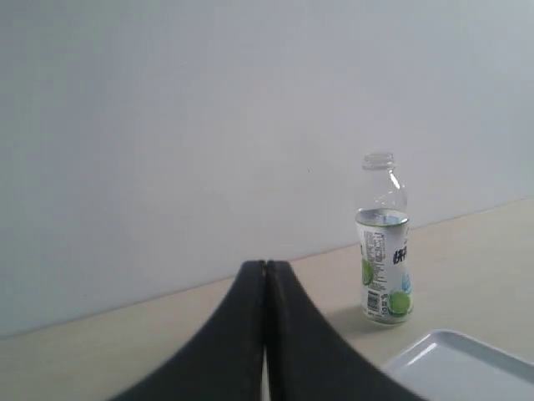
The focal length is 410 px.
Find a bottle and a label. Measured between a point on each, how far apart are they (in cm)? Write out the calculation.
Bottle: at (382, 220), depth ~ 51.6 cm
Label: at (386, 284), depth ~ 53.9 cm
Gap in the image plane ~ 8.6 cm
Depth gap = 53.9 - 51.6 = 2.3 cm
Total distance = sqrt(gap in the image plane**2 + depth gap**2) = sqrt(8.6**2 + 2.3**2) = 8.9 cm
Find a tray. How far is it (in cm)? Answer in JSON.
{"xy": [447, 367], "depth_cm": 46.1}
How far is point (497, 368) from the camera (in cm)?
45.0
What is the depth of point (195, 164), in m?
0.68
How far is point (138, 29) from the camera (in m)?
0.61
